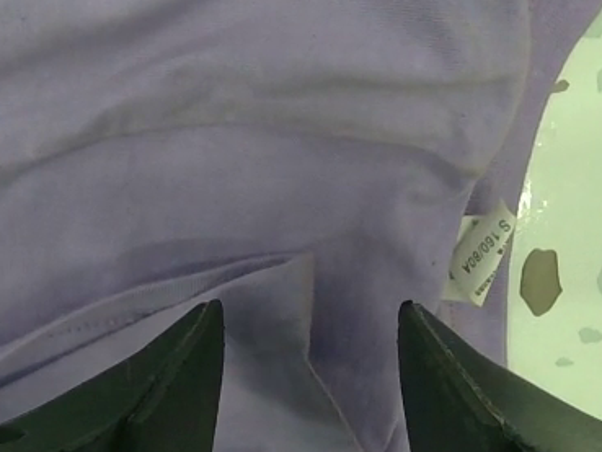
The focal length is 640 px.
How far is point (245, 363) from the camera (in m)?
0.171
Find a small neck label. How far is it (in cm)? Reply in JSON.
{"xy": [485, 235], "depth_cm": 16.3}
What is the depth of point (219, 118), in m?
0.156
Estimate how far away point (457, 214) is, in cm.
16.3
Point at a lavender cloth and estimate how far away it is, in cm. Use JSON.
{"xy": [108, 85], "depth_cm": 15.1}
